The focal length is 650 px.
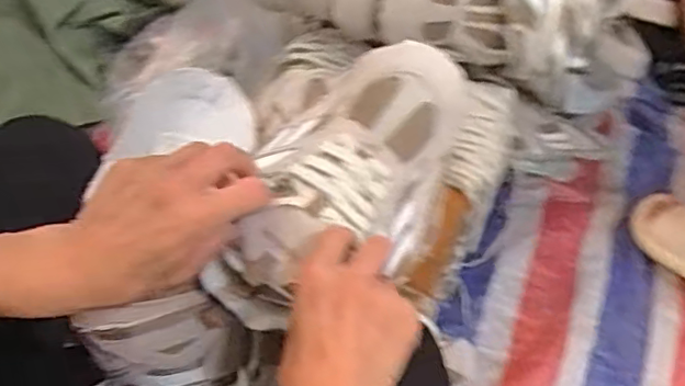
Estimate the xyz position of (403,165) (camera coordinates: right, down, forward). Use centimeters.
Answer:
(4.4, -2.0, 46.9)

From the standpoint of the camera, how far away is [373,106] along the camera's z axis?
460 millimetres

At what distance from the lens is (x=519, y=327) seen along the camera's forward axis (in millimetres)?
942

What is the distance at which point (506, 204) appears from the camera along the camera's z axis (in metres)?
1.022

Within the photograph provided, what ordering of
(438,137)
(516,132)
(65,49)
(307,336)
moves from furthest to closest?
1. (65,49)
2. (516,132)
3. (438,137)
4. (307,336)

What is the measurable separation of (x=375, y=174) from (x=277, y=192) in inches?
2.78

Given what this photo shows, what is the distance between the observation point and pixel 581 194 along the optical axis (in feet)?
3.341

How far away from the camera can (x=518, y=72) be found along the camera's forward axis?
2.259 ft

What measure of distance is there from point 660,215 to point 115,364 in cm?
82.8

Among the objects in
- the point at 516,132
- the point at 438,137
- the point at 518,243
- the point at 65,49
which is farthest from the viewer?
the point at 65,49

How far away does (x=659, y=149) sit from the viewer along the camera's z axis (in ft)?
3.564

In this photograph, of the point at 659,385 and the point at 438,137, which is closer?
the point at 438,137

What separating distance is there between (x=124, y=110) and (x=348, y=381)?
2.494ft

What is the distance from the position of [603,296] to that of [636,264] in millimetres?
80

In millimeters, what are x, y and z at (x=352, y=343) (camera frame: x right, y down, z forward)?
(6, 82, 356)

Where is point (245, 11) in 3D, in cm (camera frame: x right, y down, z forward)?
(-14.8, -27.8, 100.0)

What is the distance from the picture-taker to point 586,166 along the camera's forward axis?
1.019 metres

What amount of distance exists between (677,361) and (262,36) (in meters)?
0.758

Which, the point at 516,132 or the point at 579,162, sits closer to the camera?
the point at 516,132

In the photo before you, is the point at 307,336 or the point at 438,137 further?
the point at 438,137

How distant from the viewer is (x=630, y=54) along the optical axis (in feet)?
3.076

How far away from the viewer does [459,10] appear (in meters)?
0.647

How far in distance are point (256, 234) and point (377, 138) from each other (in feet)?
0.353
